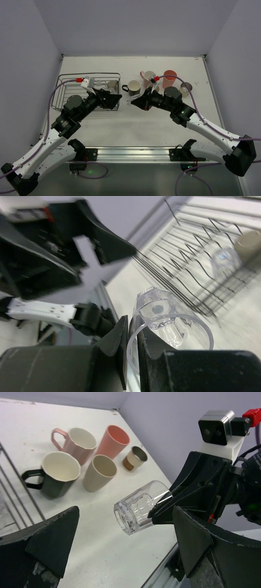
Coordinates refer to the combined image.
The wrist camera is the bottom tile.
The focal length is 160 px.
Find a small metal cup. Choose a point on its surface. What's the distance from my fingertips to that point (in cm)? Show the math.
Where the fingertips would meet: pixel (124, 517), depth ~ 14.8 cm
Small metal cup: pixel (135, 458), depth ~ 60.5 cm
Ahead = object depth - fingertip depth = 60.5 - 14.8 = 45.7 cm
Right of the fingertips ~ 1.8 cm
Down from the fingertips ~ -14.9 cm
Total distance = sqrt(ahead**2 + right**2 + down**2) = sqrt(45.7**2 + 1.8**2 + (-14.9)**2) = 48.1 cm
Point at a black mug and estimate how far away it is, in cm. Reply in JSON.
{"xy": [57, 475], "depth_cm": 35.7}
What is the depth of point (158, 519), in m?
0.203
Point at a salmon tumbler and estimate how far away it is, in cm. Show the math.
Location: (114, 441)
Edge pixels: (102, 438), (124, 447)
Apparent size = sqrt((124 - 102)**2 + (447 - 438)**2) = 24 px
True size ~ 7.7 cm
Depth = focal length * true size / apparent size = 160 * 7.7 / 24 = 51.3 cm
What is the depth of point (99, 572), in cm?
39.2
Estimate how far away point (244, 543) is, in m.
0.057
